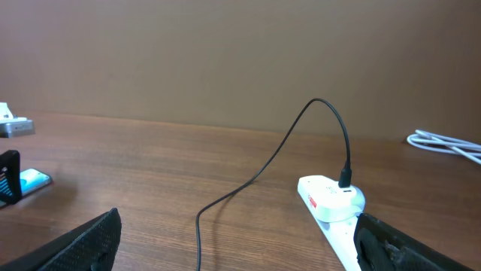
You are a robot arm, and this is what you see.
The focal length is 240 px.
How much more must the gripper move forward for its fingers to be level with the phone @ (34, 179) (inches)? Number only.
10.0
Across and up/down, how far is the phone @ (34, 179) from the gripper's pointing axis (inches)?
13.2 to the left, 6.2 down
